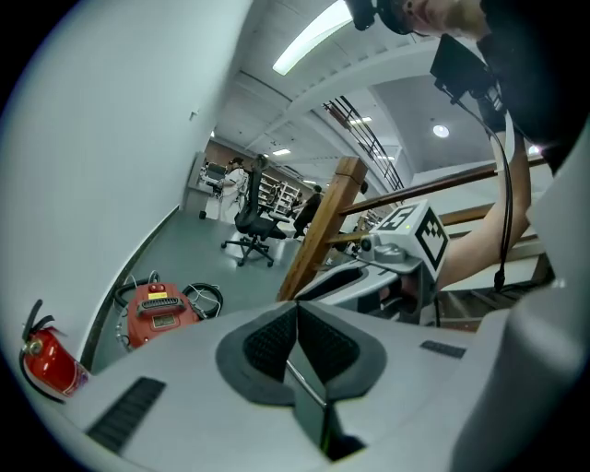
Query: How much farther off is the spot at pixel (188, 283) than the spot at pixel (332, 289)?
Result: approx. 0.69 meters
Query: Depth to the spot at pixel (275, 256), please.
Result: approx. 2.01 meters
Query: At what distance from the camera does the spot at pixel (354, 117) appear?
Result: approx. 2.87 meters
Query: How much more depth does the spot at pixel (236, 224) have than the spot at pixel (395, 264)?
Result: approx. 1.30 meters
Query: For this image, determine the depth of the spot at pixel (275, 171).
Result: approx. 5.33 meters
